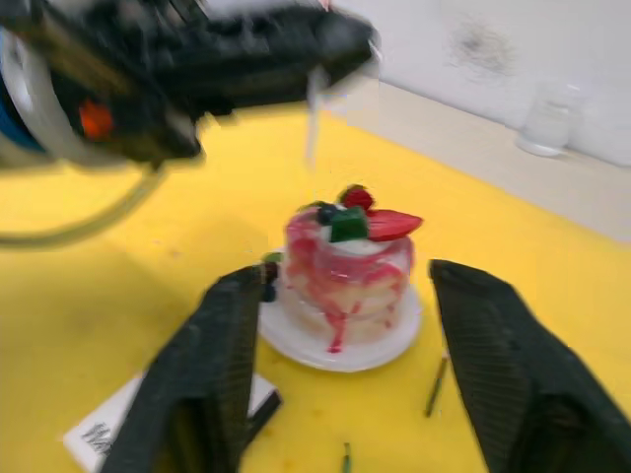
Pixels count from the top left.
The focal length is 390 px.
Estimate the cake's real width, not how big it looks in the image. 77 millimeters
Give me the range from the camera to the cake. 212 millimeters
